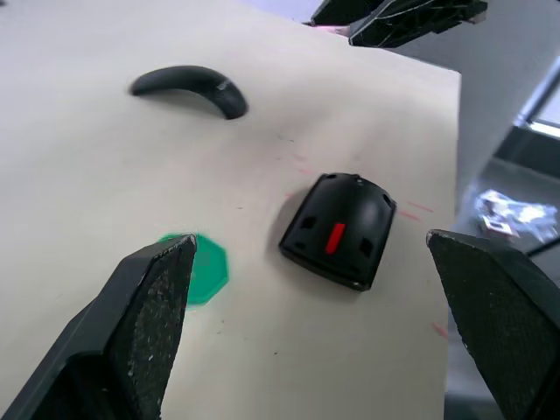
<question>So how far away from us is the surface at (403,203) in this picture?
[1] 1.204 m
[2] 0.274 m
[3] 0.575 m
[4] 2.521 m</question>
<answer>2</answer>
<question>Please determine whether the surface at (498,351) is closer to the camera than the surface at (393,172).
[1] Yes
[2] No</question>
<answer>1</answer>
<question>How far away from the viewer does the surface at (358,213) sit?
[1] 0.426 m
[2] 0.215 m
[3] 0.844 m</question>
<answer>2</answer>
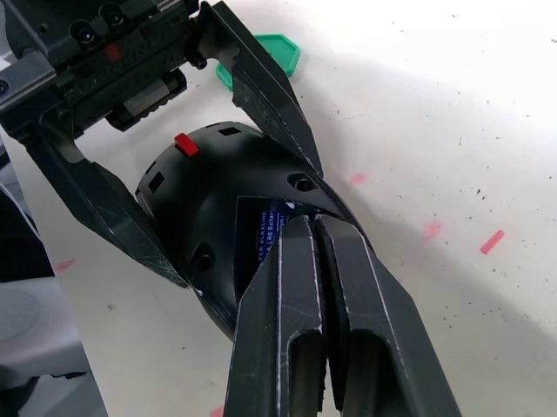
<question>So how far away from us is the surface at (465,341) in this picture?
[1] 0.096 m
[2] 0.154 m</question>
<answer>1</answer>
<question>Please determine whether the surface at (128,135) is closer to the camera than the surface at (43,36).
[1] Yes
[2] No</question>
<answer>2</answer>
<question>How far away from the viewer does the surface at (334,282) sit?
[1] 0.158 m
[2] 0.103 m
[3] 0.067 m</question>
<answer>3</answer>
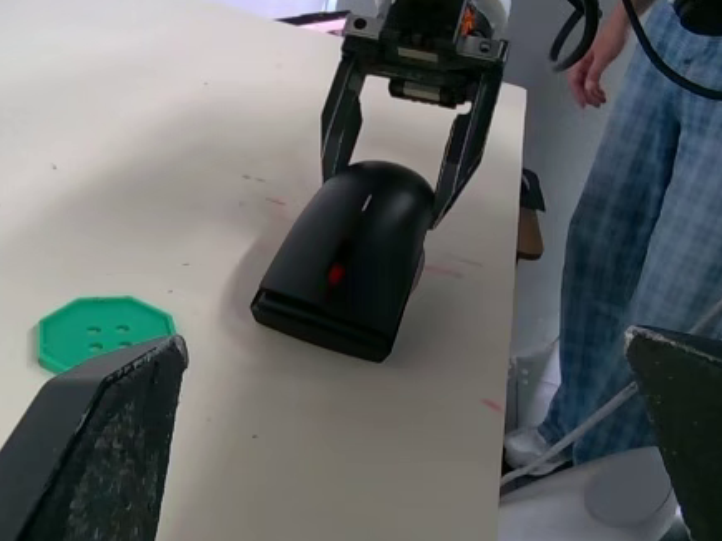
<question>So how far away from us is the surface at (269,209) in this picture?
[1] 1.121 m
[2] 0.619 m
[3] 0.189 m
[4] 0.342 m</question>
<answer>4</answer>
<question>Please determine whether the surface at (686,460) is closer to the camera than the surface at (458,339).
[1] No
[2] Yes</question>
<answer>2</answer>
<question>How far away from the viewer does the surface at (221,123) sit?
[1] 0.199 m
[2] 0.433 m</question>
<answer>2</answer>
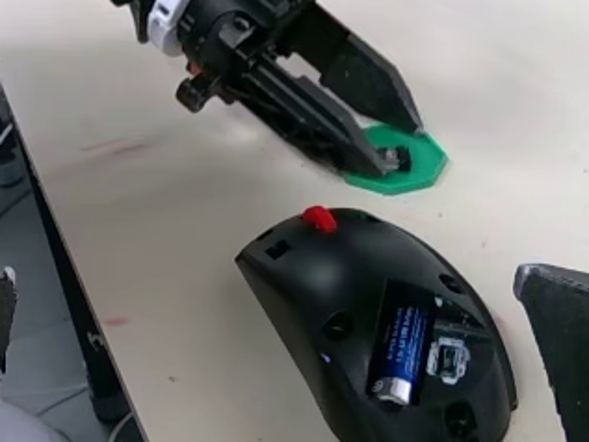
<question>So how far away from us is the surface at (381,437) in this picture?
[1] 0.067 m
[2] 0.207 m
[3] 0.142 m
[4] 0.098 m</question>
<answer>2</answer>
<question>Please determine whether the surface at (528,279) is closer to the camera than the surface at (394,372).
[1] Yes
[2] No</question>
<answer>1</answer>
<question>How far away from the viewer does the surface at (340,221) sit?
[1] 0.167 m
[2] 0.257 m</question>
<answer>2</answer>
